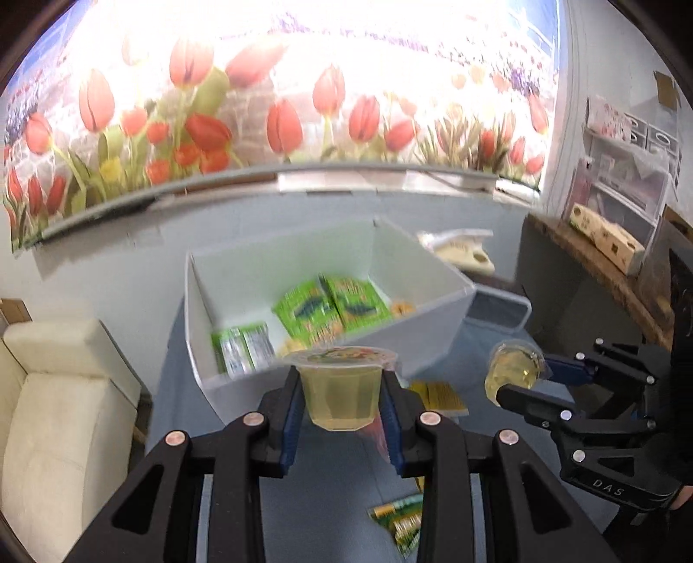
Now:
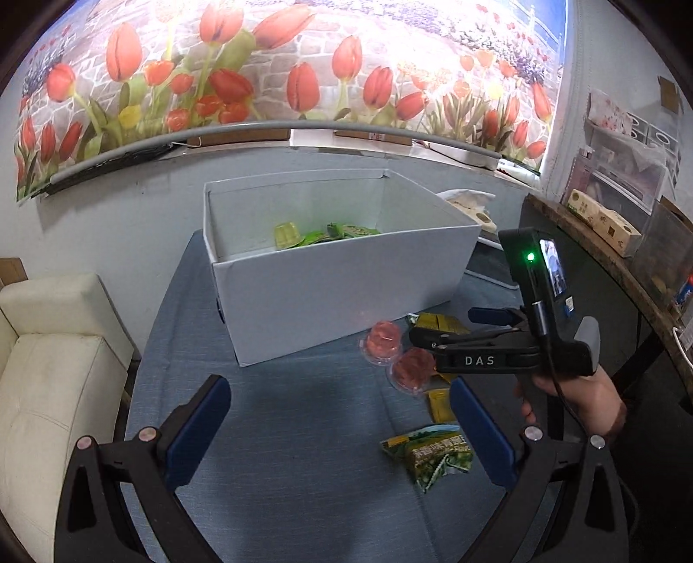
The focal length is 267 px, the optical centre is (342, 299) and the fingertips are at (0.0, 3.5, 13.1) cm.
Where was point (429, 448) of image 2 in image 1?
[409, 521]
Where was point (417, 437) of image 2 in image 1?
[401, 508]
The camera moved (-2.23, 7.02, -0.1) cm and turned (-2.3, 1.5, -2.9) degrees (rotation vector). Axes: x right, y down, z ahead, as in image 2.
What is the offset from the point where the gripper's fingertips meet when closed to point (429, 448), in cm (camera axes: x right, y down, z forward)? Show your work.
Match in image 1: (409, 521)
Lens distortion: too large to triangulate
Depth ~ 16.8 cm
Right of the camera ~ 6.5 cm
Down from the camera ~ 11.0 cm
From the fingertips = (right, down, depth) - fingertips = (6.5, 11.0, 16.8) - (0.0, 3.5, 13.1) = (6.5, 7.5, 3.7) cm
Between the fingers? no
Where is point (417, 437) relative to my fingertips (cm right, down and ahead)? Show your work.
Match in image 1: (401, 508)
Lens distortion: too large to triangulate
Depth ~ 19.5 cm
Right of the camera ~ 6.3 cm
Down from the camera ~ 11.5 cm
From the fingertips = (right, down, depth) - fingertips = (6.3, 11.5, 19.5) - (0.0, 3.5, 13.1) = (6.3, 8.0, 6.4) cm
Between the fingers? no
